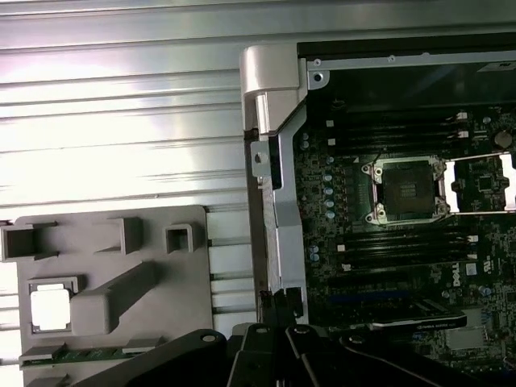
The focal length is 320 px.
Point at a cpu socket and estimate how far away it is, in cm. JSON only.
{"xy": [407, 187], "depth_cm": 35.8}
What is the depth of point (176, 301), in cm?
36.6
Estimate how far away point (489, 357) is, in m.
0.362
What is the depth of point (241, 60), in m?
0.215
